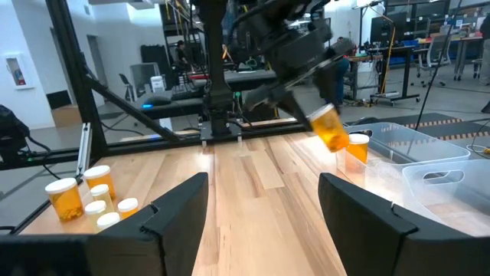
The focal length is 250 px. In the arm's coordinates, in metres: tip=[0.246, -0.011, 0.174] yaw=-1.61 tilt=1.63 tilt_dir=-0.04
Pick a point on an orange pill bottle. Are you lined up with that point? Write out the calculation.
Orange pill bottle: pixel (331, 128)
Going straight down, the gripper lands: below the image
Offset right in the image ≈ 0.117 m
Offset up in the image ≈ 0.265 m
Image right, in the arm's axes = (cos(yaw), sin(yaw)) = (cos(-1.61), sin(-1.61)) = (-0.039, -0.999)
Image up, in the arm's axes = (-sin(yaw), cos(yaw)) = (0.999, -0.039)
Move = offset right * image right + offset up * image up = 0.117 * (-0.039, -0.999) + 0.265 * (0.999, -0.039) = (0.260, -0.127) m
Goal = tip + move = (0.246, -0.011) + (0.260, -0.127) = (0.506, -0.138) m
Length of the move = sqrt(0.260^2 + (-0.127)^2) = 0.289 m
Lined up (within 0.02 m)? 0.289 >= 0.02, so no
